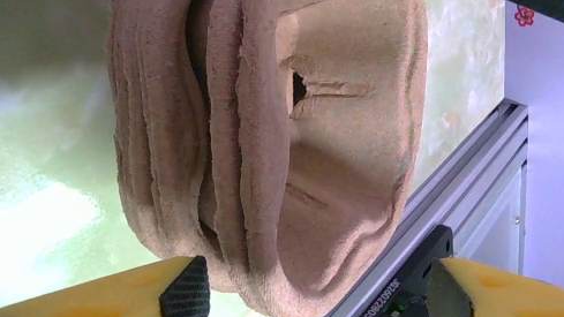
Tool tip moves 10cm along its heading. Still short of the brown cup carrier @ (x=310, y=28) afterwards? no
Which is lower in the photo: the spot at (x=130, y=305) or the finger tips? the spot at (x=130, y=305)
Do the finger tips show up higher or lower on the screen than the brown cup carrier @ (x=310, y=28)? lower
